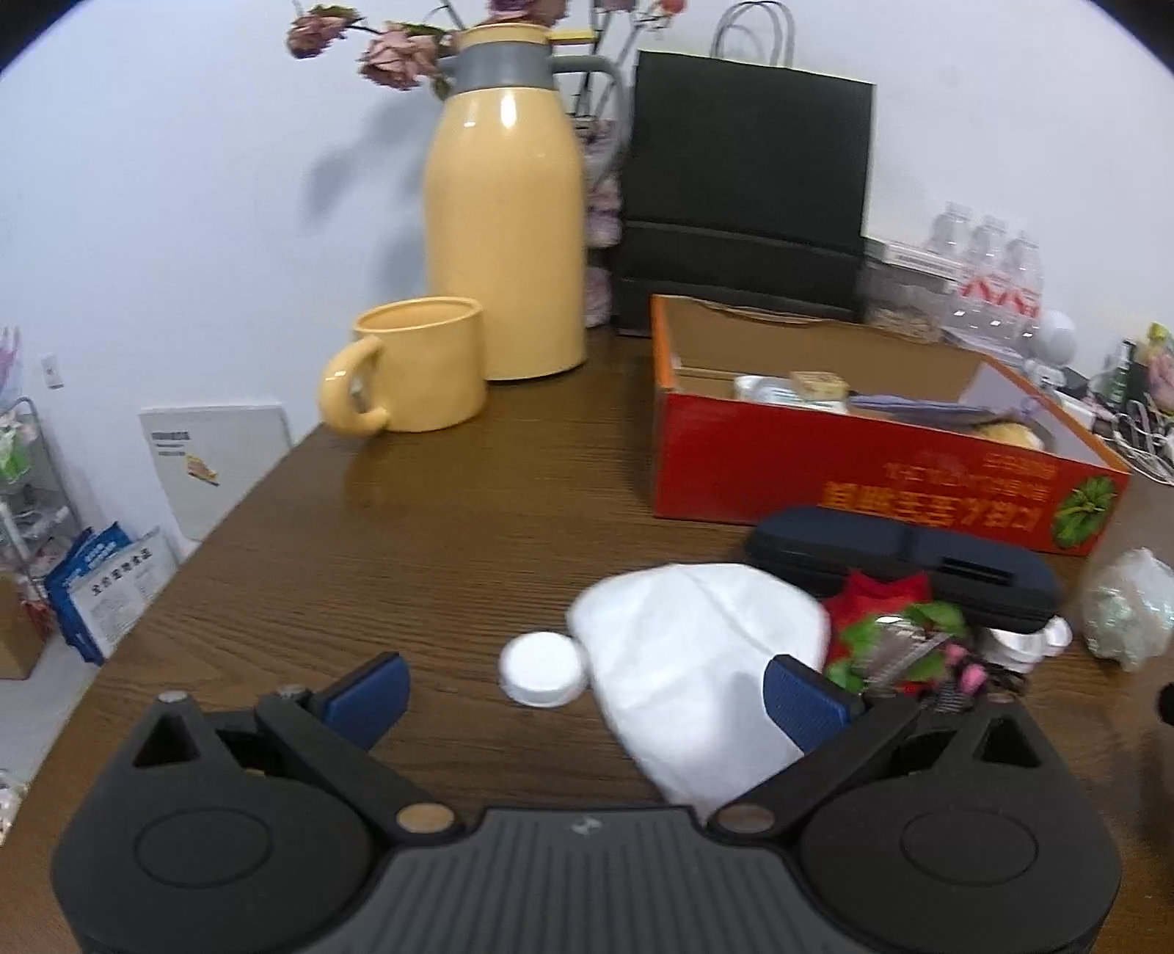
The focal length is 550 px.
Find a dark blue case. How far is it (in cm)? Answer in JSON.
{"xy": [902, 565], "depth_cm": 18.3}
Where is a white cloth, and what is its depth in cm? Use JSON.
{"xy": [690, 674], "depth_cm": 18.2}
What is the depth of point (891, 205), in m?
0.528
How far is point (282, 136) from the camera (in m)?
0.547
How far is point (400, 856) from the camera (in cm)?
5.1
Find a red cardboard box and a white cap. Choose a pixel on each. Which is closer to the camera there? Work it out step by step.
Red cardboard box: pixel (866, 476), depth: about 25.6 cm
White cap: pixel (542, 667), depth: about 19.5 cm
Comparison: 19.5 < 25.6
Closer to the camera: white cap
